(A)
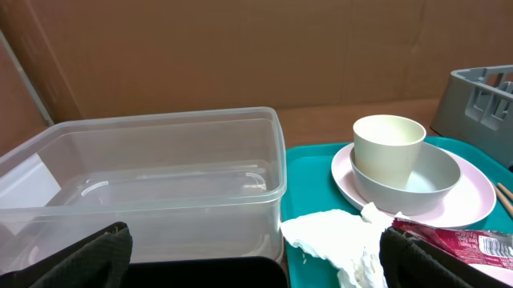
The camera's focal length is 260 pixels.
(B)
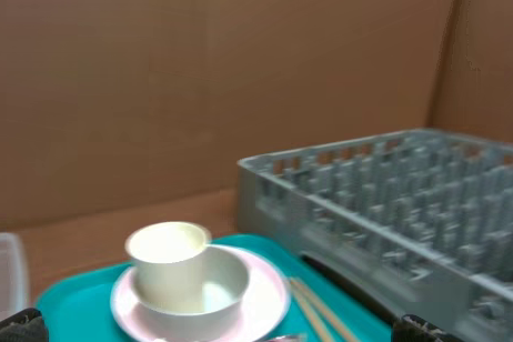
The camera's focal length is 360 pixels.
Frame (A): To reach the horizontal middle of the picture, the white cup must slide left.
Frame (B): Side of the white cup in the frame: left.
